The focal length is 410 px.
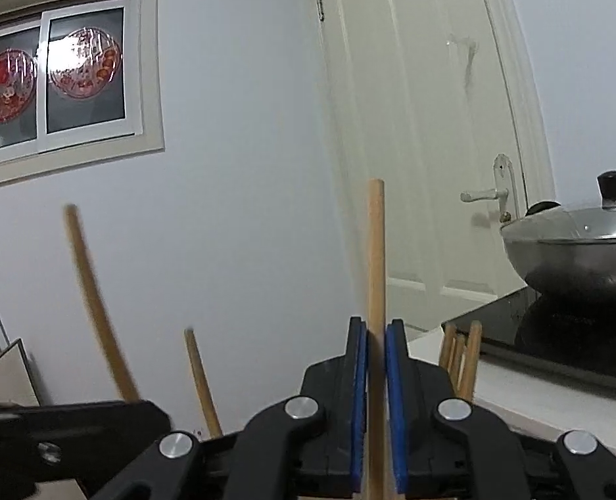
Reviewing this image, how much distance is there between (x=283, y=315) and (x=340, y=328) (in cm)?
25.8

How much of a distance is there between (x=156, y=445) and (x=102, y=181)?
1.496 m

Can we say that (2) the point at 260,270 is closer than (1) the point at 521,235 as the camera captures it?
No

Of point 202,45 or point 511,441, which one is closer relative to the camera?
point 511,441

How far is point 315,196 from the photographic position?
1.627m

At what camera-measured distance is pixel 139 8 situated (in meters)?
1.357

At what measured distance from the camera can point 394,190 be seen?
1297 millimetres

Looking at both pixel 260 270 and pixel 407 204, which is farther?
pixel 260 270

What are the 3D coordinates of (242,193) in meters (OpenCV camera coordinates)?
(-0.250, -0.212, 1.528)

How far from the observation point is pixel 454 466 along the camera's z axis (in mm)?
68

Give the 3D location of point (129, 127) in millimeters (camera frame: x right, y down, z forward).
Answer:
(-721, -463, 1446)

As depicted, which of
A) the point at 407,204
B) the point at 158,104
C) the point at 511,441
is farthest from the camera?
the point at 158,104

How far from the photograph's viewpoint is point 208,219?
1.487 meters

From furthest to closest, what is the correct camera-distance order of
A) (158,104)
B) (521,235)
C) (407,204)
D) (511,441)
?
(158,104)
(407,204)
(521,235)
(511,441)

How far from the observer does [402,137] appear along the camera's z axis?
3.911ft

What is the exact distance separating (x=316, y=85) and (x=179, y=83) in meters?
0.567

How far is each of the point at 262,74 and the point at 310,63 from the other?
0.718ft

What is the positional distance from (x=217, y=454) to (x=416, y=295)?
4.241ft

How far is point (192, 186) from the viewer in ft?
4.799

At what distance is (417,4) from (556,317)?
3.164ft

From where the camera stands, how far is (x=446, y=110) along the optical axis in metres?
0.980

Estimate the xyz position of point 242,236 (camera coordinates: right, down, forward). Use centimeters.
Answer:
(-24.8, -4.8, 153.5)

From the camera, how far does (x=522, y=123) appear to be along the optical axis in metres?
0.756
